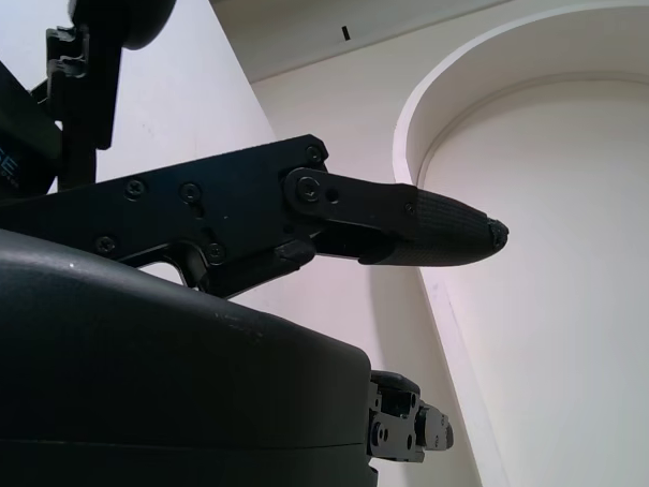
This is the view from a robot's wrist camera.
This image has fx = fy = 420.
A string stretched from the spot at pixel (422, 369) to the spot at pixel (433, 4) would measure 1293 millimeters.
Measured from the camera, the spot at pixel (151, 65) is 505 millimeters away.
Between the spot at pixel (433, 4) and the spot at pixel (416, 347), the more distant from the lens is the spot at pixel (433, 4).
